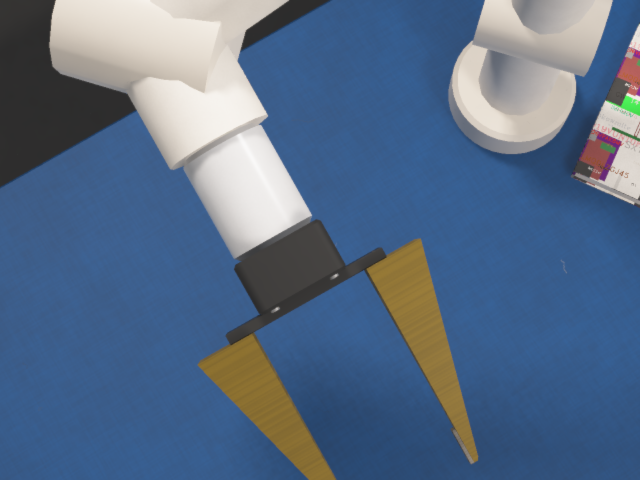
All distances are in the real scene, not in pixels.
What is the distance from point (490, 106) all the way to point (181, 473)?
0.374 meters

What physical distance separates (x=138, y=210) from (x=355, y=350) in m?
0.207

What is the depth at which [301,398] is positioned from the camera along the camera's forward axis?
97.9cm

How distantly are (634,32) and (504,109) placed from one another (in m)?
0.155

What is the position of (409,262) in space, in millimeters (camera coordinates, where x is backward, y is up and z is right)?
(-653, -12, 46)

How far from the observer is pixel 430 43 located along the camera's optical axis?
1.067 m

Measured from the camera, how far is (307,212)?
25.82 inches

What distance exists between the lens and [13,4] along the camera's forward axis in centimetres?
124.3

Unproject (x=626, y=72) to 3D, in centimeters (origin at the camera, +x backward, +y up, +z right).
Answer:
(-104.7, 13.7, 25.2)

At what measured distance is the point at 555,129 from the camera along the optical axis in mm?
1015

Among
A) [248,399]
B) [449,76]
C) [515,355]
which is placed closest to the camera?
[248,399]

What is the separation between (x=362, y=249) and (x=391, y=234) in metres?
0.026

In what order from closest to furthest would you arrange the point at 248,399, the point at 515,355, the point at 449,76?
the point at 248,399 → the point at 515,355 → the point at 449,76

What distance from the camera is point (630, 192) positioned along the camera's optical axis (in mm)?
1017

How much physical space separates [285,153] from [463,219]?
15.3 cm

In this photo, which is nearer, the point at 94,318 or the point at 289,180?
the point at 289,180

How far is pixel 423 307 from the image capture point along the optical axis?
655mm

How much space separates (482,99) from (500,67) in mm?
67

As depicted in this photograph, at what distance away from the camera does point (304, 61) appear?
106.1 centimetres

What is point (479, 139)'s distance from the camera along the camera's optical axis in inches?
40.42

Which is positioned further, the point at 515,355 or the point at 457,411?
the point at 515,355

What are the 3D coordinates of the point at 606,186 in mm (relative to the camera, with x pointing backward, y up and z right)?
(-1025, 43, 230)

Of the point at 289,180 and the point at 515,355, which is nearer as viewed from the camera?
the point at 289,180
